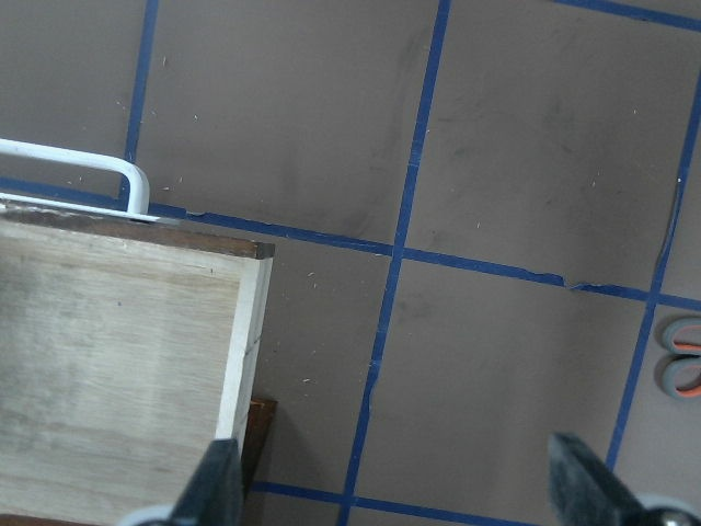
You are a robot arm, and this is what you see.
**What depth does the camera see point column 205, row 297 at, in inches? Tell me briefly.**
Roughly 13.0 inches.

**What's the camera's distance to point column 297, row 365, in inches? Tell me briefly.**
Close to 18.3 inches.

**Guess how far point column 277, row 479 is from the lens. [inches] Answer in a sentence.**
It's about 18.8 inches away.

